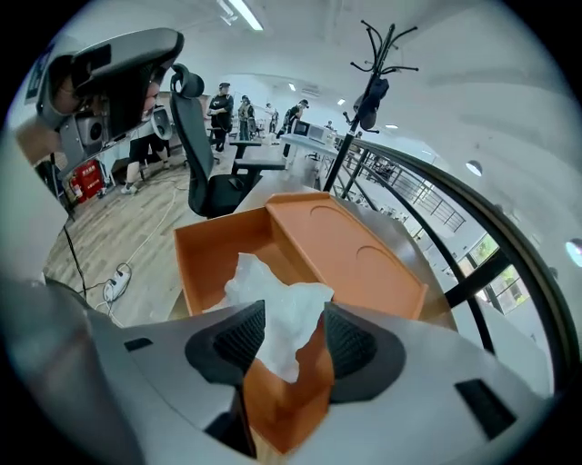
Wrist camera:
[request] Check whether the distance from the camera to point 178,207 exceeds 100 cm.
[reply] yes
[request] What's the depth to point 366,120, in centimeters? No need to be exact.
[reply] 57 cm from the camera.
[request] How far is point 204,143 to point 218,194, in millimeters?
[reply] It comes to 330 mm.
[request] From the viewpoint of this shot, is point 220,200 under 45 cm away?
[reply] no
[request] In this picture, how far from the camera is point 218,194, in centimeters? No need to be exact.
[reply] About 78 cm.
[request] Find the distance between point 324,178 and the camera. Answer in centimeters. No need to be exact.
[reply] Depth: 299 cm.
